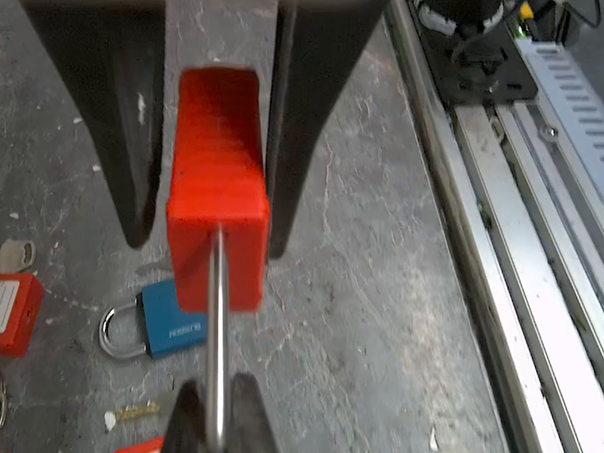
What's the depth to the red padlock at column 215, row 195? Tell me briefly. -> Approximately 0.092 meters.
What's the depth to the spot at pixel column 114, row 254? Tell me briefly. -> Approximately 0.299 meters.
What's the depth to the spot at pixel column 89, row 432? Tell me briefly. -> Approximately 0.254 meters.
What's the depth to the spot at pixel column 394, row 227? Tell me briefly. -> Approximately 0.326 meters.
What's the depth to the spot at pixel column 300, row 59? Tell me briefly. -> Approximately 0.081 meters.
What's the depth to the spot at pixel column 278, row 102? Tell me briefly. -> Approximately 0.087 meters.
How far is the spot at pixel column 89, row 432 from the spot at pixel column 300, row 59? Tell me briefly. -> approx 0.239 meters
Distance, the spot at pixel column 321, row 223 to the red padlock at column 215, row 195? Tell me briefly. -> 0.233 meters or so.
